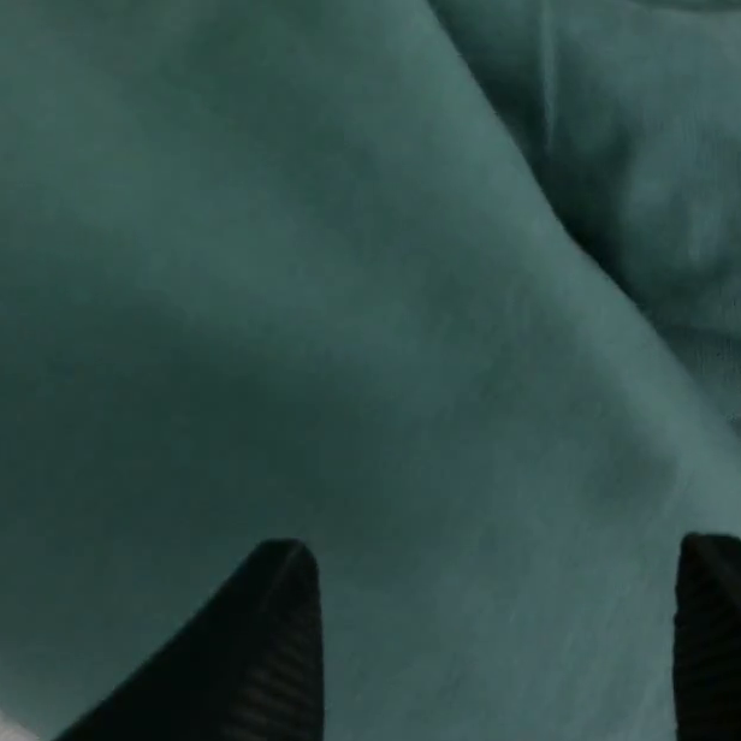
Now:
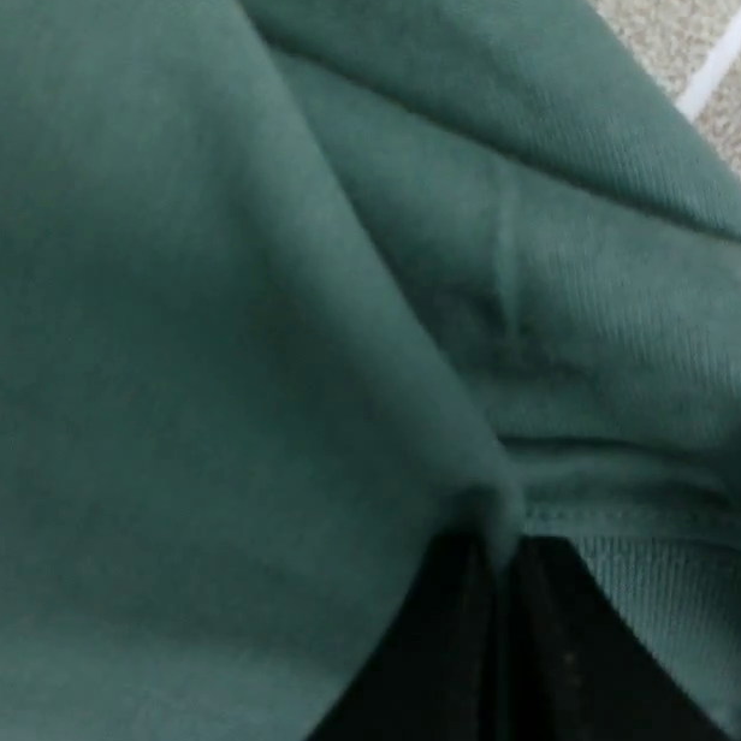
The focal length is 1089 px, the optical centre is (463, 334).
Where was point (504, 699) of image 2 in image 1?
on the gripper
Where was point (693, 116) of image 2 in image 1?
out of view
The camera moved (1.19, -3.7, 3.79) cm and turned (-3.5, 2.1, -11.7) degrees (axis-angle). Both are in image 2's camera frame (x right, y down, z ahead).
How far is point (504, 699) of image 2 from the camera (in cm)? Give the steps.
Match in image 1: it moves with the camera, so can't triangulate
Estimated depth ≈ 11.1 cm
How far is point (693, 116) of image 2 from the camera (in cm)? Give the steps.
Match in image 1: out of view, so can't triangulate
Estimated depth ≈ 11.5 cm
